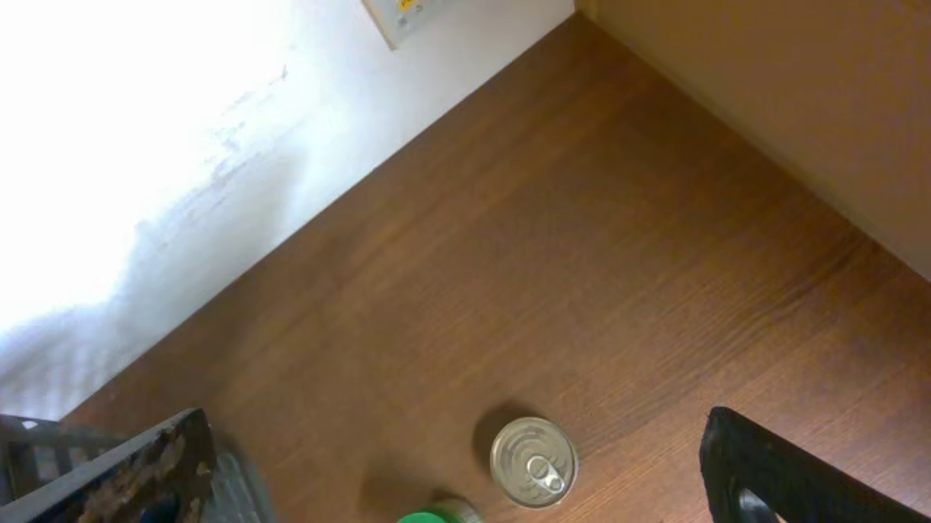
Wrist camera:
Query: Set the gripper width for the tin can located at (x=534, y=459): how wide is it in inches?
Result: 2.9 inches.
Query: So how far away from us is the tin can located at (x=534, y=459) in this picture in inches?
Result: 16.2 inches.
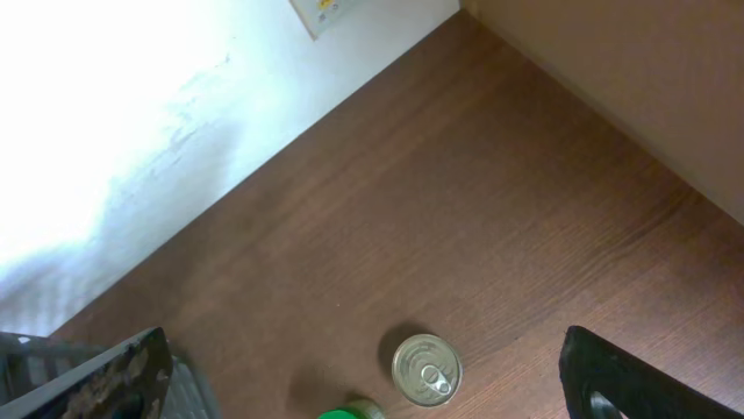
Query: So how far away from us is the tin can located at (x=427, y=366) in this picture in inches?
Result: 16.2 inches.
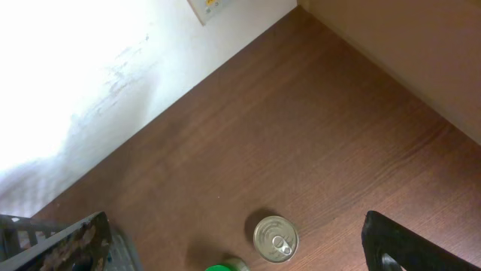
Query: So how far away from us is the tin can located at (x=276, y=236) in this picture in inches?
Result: 16.2 inches.
